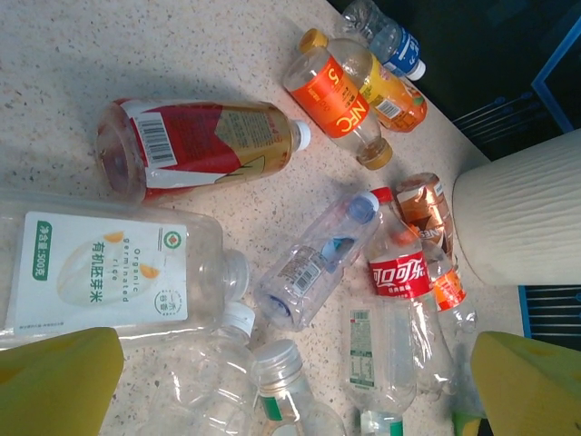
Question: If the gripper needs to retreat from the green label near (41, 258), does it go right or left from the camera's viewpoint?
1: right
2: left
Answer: 1

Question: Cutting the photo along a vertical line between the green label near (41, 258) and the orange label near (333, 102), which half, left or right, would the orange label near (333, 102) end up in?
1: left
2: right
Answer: 2

